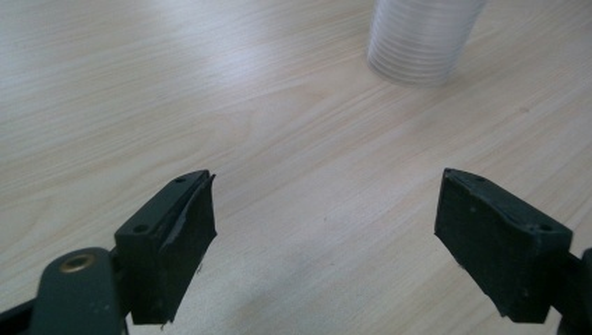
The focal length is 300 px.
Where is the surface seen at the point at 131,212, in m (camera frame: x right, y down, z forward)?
(-0.090, 0.025, 0.166)

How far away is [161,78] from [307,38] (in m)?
0.127

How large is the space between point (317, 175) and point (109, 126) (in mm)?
142

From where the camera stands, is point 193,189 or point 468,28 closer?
point 193,189

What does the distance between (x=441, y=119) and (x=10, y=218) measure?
0.268m

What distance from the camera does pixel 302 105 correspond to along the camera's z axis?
21.7cm

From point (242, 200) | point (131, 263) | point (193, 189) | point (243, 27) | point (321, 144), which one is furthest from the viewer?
point (243, 27)

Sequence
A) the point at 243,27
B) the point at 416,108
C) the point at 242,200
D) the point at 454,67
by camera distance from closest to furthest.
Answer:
the point at 242,200
the point at 416,108
the point at 454,67
the point at 243,27

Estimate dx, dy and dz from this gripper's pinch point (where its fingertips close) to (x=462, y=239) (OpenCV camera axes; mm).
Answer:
(37, 12, -30)

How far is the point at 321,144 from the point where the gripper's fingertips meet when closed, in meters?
0.086

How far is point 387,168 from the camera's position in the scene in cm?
18.7

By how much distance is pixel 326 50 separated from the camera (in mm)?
256

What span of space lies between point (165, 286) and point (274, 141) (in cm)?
13.7

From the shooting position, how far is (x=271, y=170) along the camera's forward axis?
0.603 ft

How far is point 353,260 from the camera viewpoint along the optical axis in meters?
0.154

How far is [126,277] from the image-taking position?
66 mm

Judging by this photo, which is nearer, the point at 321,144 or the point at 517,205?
the point at 517,205

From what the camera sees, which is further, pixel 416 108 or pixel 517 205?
pixel 416 108

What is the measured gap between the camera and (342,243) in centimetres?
15.9

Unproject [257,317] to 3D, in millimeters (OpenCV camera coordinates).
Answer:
(-18, 68, 138)

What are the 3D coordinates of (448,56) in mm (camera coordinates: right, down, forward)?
(112, -81, 220)

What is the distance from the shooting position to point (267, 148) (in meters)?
0.193

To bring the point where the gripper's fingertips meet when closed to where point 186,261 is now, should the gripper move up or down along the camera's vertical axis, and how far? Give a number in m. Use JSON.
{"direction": "down", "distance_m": 0.017}

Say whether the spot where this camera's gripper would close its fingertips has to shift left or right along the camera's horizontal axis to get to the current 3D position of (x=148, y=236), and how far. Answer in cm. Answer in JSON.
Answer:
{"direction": "left", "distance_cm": 4.1}

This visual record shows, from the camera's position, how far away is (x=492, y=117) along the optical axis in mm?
215

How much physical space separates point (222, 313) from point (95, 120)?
0.510ft

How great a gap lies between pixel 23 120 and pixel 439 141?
27.8 centimetres
